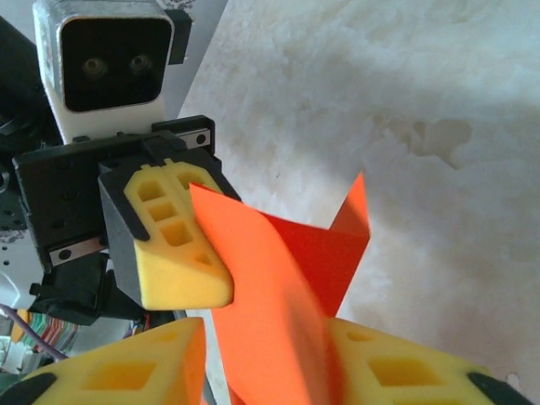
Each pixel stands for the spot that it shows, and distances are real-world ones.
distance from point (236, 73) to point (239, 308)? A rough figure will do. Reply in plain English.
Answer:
The distance is about 16 inches.
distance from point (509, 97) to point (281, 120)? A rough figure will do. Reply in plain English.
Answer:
The distance is about 8 inches.
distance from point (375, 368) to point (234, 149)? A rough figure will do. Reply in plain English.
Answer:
The distance is about 15 inches.
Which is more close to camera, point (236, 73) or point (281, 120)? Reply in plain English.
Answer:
The closer one is point (281, 120).
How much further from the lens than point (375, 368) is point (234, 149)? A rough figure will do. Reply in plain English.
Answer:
By about 14 inches.
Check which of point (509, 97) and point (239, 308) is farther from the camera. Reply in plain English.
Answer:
Point (509, 97) is farther.
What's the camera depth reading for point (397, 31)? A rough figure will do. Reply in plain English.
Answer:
Somewhere near 10 inches.
